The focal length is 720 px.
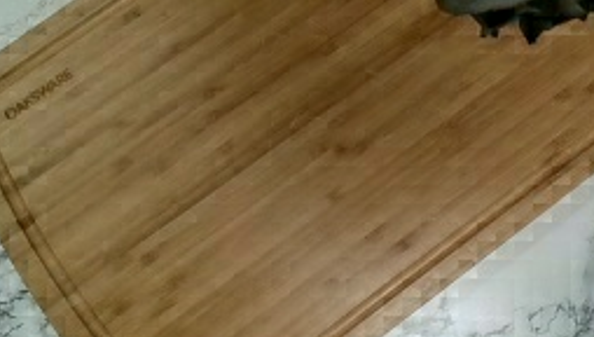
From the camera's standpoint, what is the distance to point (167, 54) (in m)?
0.483

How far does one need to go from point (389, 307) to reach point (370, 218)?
0.056 metres

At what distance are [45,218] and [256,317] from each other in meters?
0.146

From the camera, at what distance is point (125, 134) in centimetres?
47.7

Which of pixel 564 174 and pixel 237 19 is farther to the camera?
pixel 237 19

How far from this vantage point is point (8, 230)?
0.477 meters

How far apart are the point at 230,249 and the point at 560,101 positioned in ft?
0.749

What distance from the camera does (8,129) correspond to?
48.8 cm

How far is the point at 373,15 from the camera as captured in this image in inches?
18.50

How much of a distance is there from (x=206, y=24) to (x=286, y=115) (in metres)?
0.081

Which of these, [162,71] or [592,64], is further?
[162,71]

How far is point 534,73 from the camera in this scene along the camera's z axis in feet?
1.477

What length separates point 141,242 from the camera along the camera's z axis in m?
0.465

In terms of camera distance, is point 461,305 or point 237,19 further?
point 237,19

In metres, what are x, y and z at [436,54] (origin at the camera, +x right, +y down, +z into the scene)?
(0.090, -0.074, 0.460)

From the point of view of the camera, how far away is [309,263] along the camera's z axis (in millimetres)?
449

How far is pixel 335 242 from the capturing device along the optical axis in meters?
0.448

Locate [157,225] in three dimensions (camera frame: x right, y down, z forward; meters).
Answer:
(-0.086, 0.036, 0.465)

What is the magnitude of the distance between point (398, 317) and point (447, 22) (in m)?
0.192

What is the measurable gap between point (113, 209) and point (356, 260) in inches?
6.14

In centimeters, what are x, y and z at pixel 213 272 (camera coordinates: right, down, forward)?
(-5.1, 6.4, 45.6)
